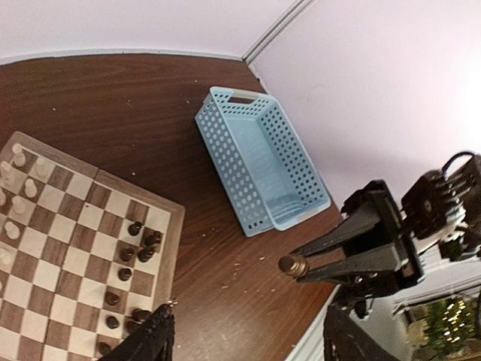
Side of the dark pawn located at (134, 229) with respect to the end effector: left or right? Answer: Left
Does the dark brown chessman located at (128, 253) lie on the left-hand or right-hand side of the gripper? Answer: Left
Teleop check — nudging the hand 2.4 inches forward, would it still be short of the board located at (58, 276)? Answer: Yes
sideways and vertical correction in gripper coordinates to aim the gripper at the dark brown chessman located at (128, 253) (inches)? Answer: 5.7 inches to the left, then 3.8 inches down
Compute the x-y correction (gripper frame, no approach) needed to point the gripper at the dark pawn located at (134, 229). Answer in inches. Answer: 5.7 inches to the left, then 3.2 inches down
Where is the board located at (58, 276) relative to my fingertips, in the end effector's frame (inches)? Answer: 8.6 inches to the left, then 3.8 inches down, then 3.8 inches forward
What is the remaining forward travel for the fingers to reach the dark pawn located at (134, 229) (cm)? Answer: 18.2 centimetres
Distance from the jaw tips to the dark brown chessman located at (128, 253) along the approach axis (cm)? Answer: 15.0 centimetres
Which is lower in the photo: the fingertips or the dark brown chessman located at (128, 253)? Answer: The fingertips
